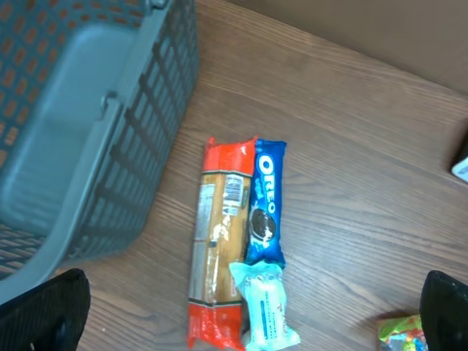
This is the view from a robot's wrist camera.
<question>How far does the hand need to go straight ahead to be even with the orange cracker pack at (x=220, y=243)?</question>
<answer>Approx. 277 mm</answer>
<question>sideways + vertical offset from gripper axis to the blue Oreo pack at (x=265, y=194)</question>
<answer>Right by 22 mm, down by 156 mm</answer>
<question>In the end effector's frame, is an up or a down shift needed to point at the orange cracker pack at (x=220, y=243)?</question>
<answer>Down</answer>
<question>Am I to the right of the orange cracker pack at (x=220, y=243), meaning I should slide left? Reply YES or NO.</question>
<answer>YES</answer>
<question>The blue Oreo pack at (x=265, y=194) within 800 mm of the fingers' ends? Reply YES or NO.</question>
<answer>YES</answer>
